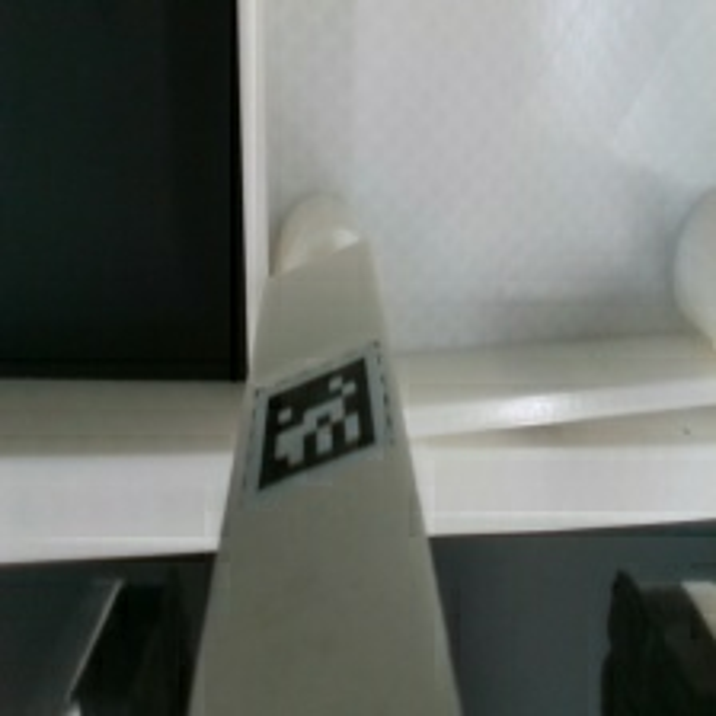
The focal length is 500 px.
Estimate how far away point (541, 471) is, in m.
0.187
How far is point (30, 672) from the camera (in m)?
0.195
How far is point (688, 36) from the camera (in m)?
0.191
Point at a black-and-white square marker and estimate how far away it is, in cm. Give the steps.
Pixel: (308, 423)
Endpoints: (249, 446), (386, 392)
Size in the image = sqrt((386 - 249)**2 + (446 - 392)**2) = 147 px
True size ~ 2.7 cm
Depth = focal length * true size / size in the image = 500 * 2.7 / 147 = 9.2 cm
